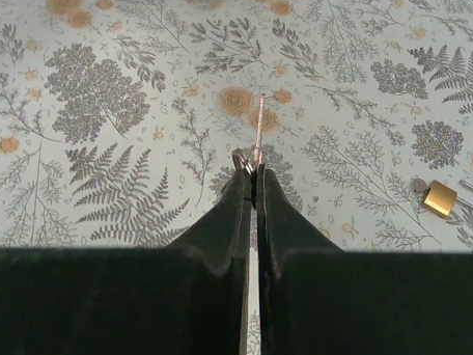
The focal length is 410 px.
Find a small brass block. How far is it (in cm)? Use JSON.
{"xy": [440, 199], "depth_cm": 40.3}
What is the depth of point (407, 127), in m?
0.458
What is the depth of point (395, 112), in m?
0.467
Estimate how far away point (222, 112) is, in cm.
46.1
